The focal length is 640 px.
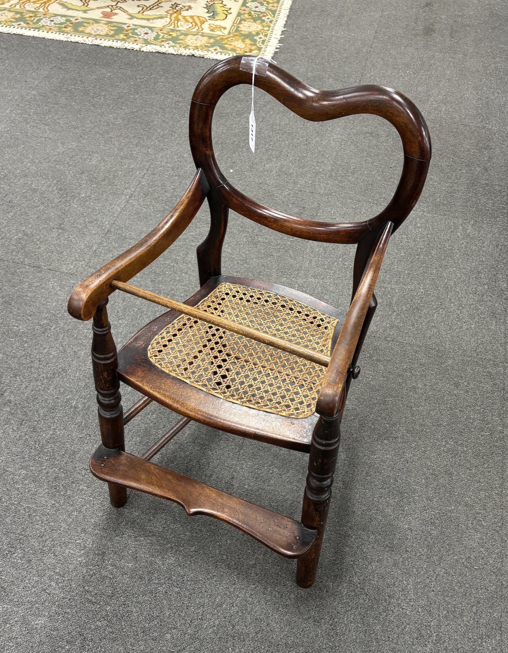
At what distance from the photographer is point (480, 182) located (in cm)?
237

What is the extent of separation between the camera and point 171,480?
125 centimetres

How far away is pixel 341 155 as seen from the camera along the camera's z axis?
2461 millimetres

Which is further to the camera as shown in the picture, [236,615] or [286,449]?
[286,449]

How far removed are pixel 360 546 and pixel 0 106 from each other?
2.21m

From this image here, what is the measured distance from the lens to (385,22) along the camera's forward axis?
10.7ft

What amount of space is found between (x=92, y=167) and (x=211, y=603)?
163 centimetres

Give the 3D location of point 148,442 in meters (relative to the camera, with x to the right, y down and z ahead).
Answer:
(-0.26, 0.29, 1.58)

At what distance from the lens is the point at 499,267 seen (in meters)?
2.06

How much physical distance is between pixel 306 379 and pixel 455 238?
1.16 m

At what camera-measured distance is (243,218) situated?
2168 millimetres

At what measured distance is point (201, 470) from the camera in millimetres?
1523

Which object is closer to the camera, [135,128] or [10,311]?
[10,311]

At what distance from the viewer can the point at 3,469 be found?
1490mm

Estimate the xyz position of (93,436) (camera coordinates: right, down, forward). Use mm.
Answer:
(-394, 270, 1567)

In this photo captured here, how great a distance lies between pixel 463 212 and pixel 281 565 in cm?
144

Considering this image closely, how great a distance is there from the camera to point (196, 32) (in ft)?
10.2

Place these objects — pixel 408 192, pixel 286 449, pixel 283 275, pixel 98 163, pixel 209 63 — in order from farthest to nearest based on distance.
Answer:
pixel 209 63 → pixel 98 163 → pixel 283 275 → pixel 286 449 → pixel 408 192

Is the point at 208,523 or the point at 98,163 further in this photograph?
the point at 98,163

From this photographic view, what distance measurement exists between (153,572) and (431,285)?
3.95 feet

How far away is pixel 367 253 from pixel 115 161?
4.69 ft

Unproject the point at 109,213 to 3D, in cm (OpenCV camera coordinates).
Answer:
(-49, -39, 218)

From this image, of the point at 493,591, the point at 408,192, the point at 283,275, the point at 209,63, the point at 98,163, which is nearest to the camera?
the point at 408,192
